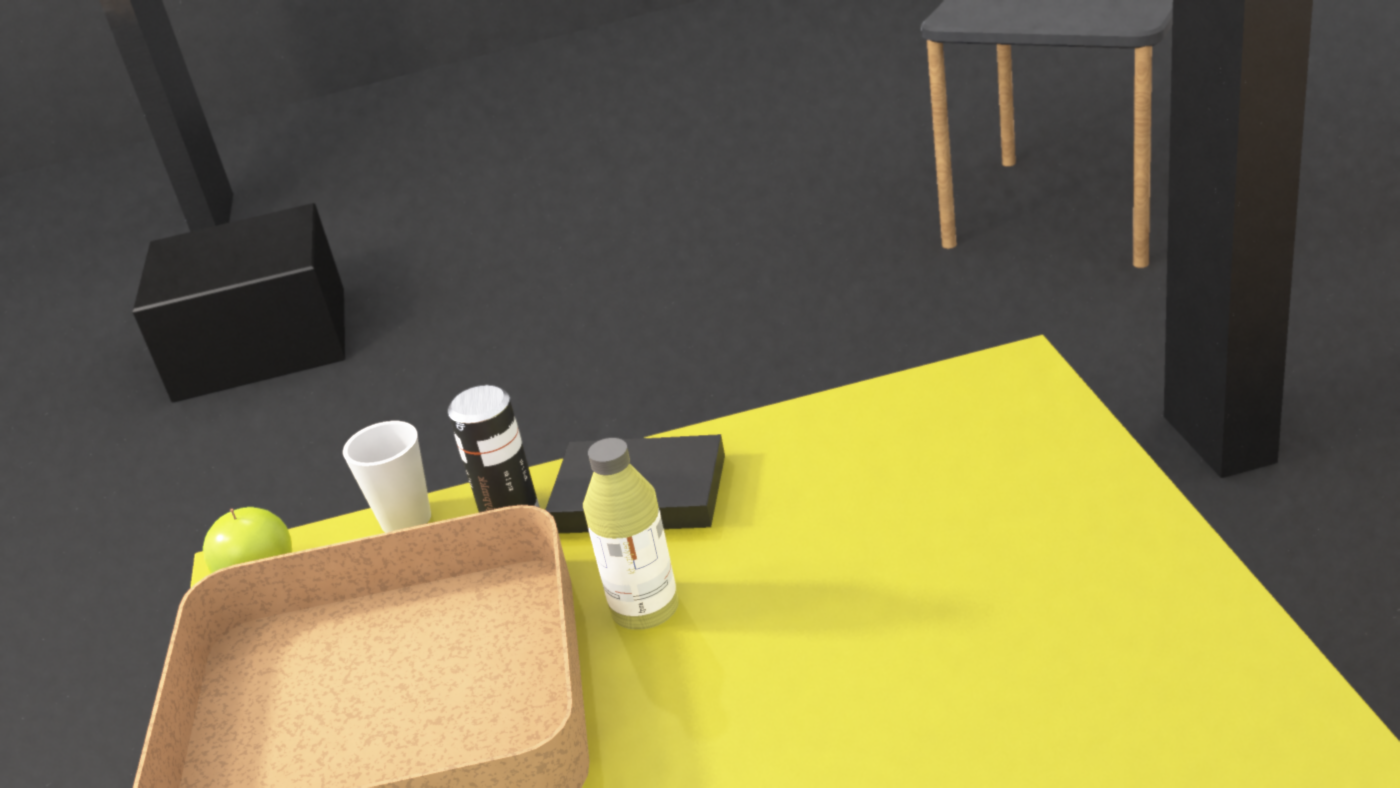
The segment joining the can at (492, 449) and the bottle at (628, 539) has a length of 0.2 meters.
From the cup at (391, 477) to pixel (75, 51) it is 3.3 meters.
Pixel (481, 437) and pixel (136, 756) sit about 1.1 meters from each other.
From the camera, pixel (75, 51) is more distant than the bottle at (628, 539) by 2.9 meters.
From where the picture was taken, the can at (492, 449) is about 1.2 meters away.
The distance from the camera to pixel (136, 756) is 2.0 meters.
